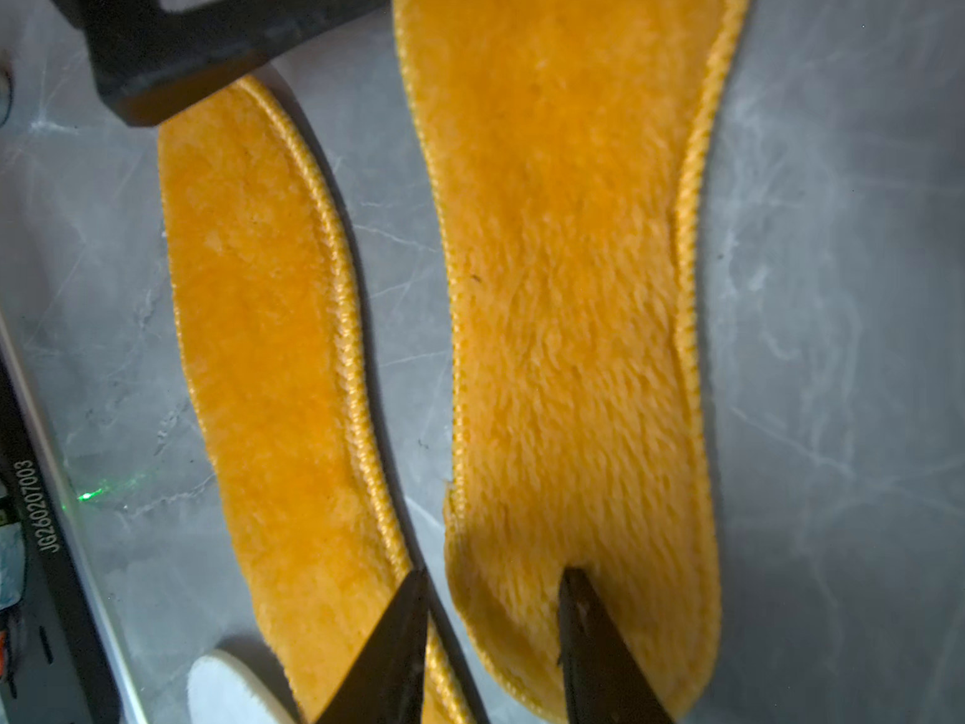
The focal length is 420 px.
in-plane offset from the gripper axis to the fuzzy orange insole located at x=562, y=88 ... right by 0.5 inches / up by 3.8 inches
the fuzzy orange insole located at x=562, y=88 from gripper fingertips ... 4.1 inches
